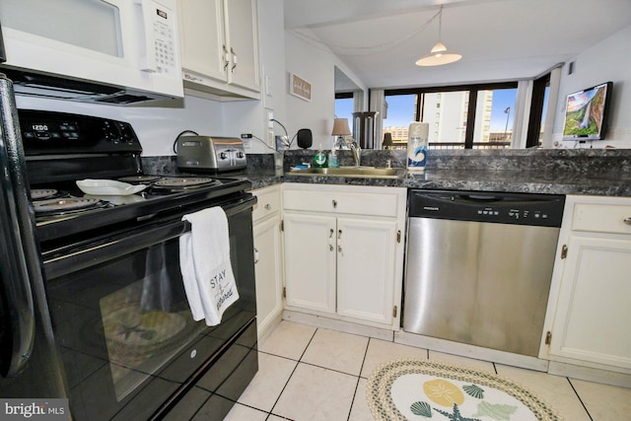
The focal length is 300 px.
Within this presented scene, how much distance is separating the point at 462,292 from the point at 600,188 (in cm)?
69

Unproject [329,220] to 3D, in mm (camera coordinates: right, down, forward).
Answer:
(77, 53, 1595)

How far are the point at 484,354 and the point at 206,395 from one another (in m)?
1.32

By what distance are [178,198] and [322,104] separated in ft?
11.1

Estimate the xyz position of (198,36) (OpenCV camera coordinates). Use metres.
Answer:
(-0.52, -0.77, 1.31)

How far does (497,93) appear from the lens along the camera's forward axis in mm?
6227

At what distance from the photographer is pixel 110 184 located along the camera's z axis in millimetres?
942

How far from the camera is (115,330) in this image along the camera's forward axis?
0.71m

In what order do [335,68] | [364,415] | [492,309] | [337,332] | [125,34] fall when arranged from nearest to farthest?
[125,34]
[364,415]
[492,309]
[337,332]
[335,68]

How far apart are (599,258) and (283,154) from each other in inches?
71.1

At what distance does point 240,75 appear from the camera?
1.60 metres

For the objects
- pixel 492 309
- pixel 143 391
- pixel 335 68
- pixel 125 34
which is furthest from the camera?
pixel 335 68

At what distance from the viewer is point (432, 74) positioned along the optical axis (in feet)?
18.2

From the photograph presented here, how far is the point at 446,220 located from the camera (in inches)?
55.0

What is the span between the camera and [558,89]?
399cm

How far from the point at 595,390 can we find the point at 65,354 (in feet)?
6.44

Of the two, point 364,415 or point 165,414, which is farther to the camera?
point 364,415

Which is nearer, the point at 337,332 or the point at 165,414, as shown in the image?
the point at 165,414

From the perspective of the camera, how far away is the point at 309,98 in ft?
11.1

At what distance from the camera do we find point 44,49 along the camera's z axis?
29.4 inches

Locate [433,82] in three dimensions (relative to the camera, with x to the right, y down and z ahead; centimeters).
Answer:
(246, -268, 621)

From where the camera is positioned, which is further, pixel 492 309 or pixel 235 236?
pixel 492 309

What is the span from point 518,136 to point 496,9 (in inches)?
143
